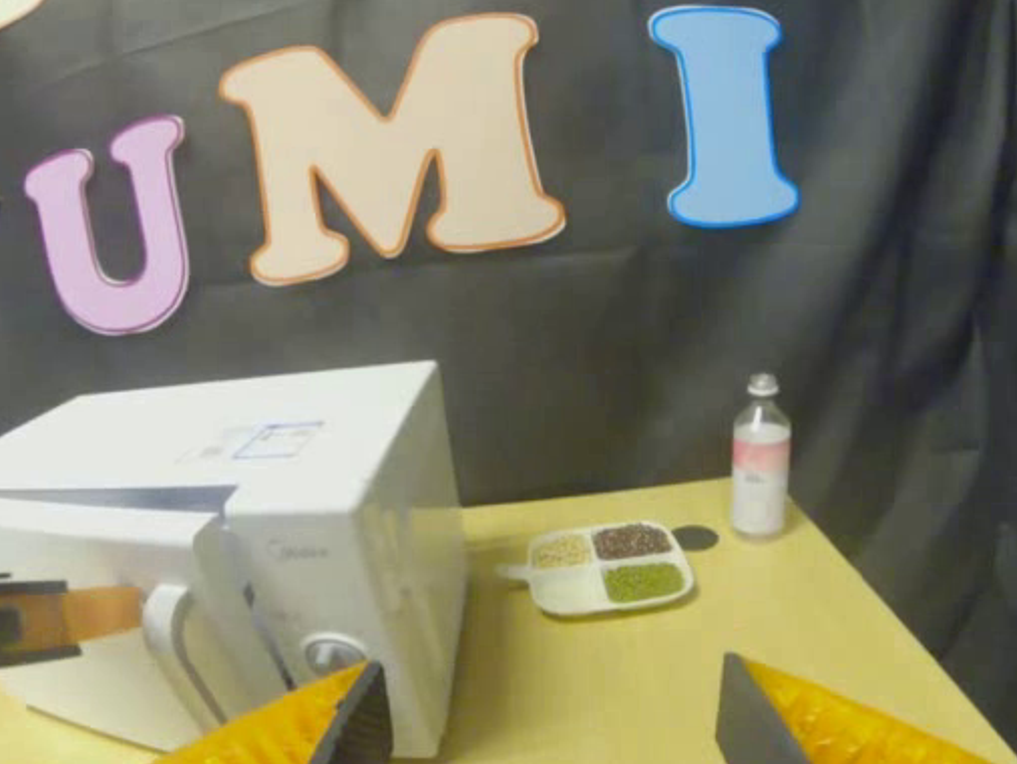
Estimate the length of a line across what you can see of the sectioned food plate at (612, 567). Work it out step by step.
Actual span: about 17.0 cm
Opposite edges: (519, 580), (688, 559)
Span in pixels = sqrt((688 - 519)^2 + (580 - 559)^2) = 170 px
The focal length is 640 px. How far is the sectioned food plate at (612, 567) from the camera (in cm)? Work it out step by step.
Depth = focal length * actual span / span in pixels = 640 * 17.0 / 170 = 64.0 cm
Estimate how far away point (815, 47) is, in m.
0.604
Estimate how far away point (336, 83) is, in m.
0.615
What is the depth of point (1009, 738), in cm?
68.2
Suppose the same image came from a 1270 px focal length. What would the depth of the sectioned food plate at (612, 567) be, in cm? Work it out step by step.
Depth = focal length * actual span / span in pixels = 1270 * 17.0 / 170 = 127.0 cm
